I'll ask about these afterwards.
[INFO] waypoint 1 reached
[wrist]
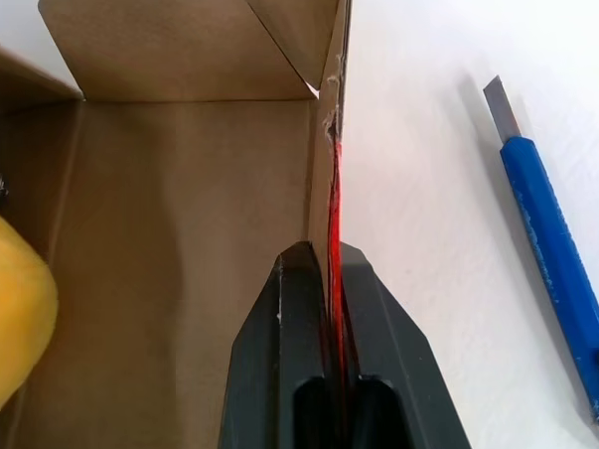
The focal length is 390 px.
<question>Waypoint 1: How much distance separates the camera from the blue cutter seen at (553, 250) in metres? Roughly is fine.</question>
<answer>0.14</answer>
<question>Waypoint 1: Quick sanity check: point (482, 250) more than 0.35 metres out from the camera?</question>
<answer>no</answer>
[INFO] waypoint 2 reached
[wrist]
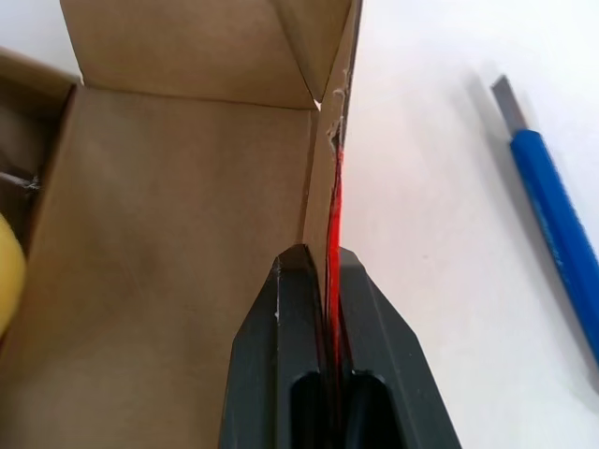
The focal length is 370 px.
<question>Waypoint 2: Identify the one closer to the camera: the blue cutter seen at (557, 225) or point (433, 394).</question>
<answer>point (433, 394)</answer>
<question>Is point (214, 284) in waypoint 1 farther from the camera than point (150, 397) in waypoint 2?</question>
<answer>yes</answer>
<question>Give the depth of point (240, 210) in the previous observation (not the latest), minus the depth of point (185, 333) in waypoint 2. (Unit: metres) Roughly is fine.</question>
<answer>0.03</answer>
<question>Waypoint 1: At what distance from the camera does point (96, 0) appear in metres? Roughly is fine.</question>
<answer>0.12</answer>
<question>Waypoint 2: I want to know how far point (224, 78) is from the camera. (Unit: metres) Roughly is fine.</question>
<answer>0.14</answer>
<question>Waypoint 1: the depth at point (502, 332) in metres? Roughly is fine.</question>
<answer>0.14</answer>
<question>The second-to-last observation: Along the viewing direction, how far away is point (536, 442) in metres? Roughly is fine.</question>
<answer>0.13</answer>
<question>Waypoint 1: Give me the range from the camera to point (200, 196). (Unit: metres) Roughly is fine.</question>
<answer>0.15</answer>
